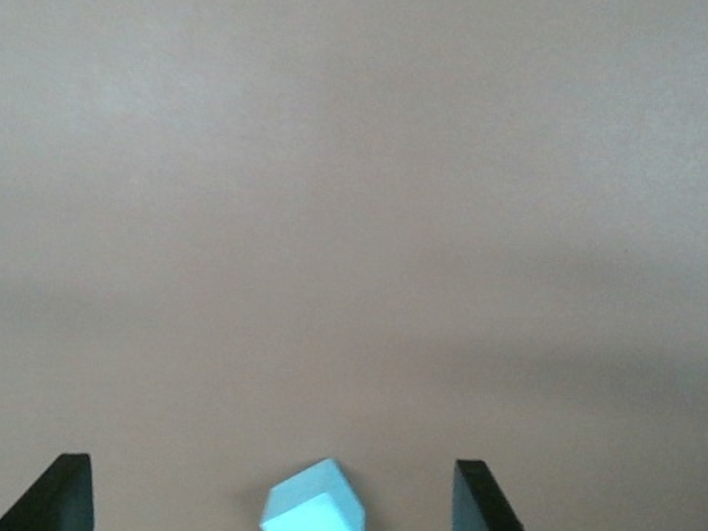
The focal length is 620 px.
Before grasping the light blue cube near 312,519, what lateral and vertical alignment move is needed? Right by 1.0cm and down by 17.1cm
How far ahead of the fingertips, along the approach axis, is the light blue cube near 312,519? 30.6cm
